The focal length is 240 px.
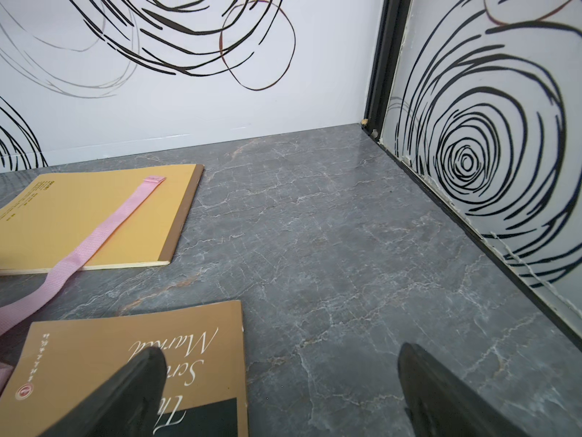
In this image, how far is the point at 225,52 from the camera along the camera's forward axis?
0.388m

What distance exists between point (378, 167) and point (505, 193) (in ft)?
0.461

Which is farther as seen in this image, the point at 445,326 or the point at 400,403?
the point at 445,326

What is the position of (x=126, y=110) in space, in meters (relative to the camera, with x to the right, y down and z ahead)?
(-0.285, -0.174, 0.406)

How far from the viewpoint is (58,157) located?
0.425 m

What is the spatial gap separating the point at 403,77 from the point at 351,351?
41.2 cm

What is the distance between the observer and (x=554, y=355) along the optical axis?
179 millimetres

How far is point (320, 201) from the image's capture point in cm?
30.5

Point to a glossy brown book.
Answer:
(120, 359)

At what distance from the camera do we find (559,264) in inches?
9.46

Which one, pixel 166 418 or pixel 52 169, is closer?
pixel 166 418

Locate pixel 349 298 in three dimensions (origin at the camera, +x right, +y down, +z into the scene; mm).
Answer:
(49, 64, 212)

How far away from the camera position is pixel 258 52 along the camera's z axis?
0.397 meters

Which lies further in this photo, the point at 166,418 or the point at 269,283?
the point at 269,283

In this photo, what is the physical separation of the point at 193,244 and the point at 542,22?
38.2 cm

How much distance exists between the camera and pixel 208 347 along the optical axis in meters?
0.172

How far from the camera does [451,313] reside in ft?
0.658

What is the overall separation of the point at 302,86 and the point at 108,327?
0.428 m
